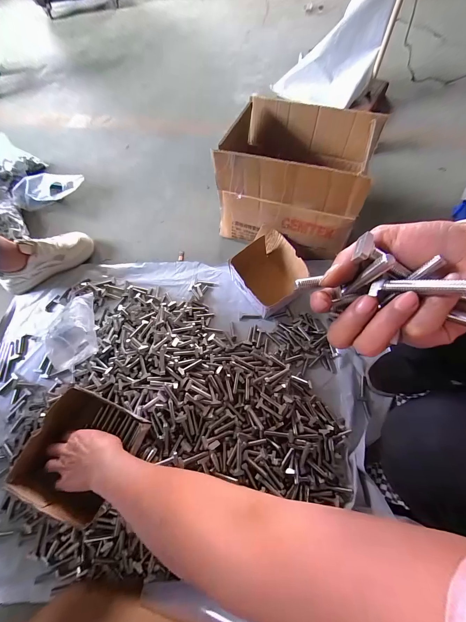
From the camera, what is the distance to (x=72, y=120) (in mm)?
1142

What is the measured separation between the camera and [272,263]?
73.3 cm

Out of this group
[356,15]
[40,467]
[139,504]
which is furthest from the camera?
[356,15]

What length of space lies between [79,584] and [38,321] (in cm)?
56.1

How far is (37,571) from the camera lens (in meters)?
0.451

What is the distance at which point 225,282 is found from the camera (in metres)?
0.705

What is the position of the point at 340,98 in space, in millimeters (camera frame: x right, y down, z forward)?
(482, -952, 1148)

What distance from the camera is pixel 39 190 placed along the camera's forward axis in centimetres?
85.3

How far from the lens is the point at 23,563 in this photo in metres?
0.453

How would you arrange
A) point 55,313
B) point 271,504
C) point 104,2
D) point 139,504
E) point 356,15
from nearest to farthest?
point 271,504, point 139,504, point 55,313, point 356,15, point 104,2

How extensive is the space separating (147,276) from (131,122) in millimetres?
895

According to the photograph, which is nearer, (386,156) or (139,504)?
(139,504)

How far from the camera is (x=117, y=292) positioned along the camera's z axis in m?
0.704

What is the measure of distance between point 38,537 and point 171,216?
0.819 m

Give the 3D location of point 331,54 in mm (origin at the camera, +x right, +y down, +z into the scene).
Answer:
(375, -974, 970)

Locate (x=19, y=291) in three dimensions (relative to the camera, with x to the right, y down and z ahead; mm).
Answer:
(-599, -54, 714)

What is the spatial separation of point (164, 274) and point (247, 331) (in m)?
0.297

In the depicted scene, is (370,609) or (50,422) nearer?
(370,609)

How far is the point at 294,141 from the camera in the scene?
2.359 feet

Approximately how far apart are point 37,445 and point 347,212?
69.3cm

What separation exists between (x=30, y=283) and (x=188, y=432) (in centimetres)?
61.6

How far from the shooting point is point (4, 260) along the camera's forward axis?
640mm

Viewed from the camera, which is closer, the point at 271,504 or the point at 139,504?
the point at 271,504
